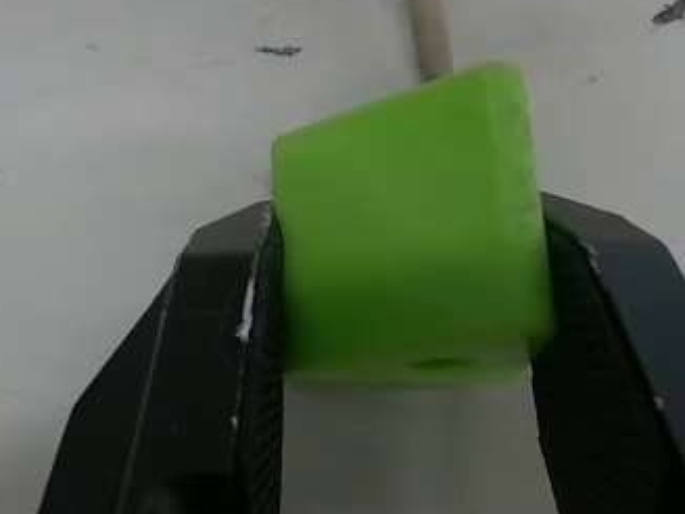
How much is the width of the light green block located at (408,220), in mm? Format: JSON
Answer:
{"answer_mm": 27}
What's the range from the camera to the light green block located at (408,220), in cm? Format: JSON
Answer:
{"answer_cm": 8.2}
